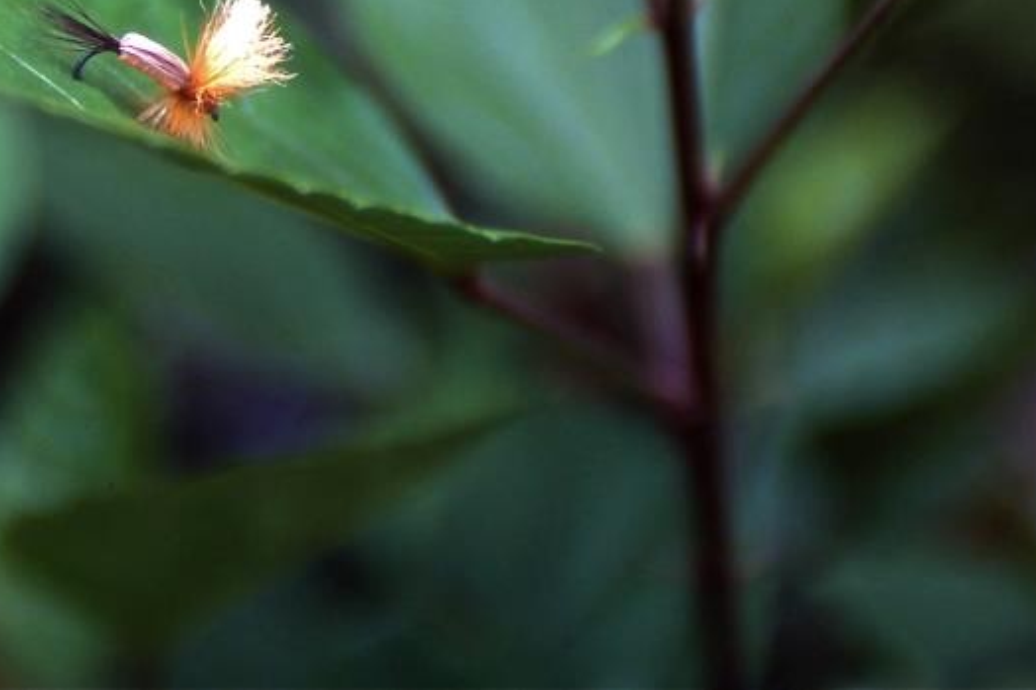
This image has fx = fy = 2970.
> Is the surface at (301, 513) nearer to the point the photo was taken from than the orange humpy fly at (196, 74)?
nope
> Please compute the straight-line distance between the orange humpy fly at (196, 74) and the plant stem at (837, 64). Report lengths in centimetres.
Roughly 4.8 centimetres.
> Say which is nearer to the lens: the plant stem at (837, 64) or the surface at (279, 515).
The plant stem at (837, 64) is in front.
